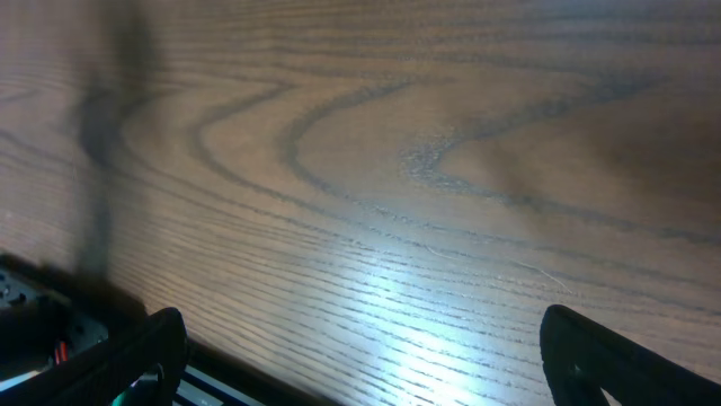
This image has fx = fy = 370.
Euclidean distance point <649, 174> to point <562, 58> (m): 0.064
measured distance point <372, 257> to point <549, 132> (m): 0.115
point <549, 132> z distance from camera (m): 0.173
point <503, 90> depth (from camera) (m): 0.183
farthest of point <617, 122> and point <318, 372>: point <318, 372>
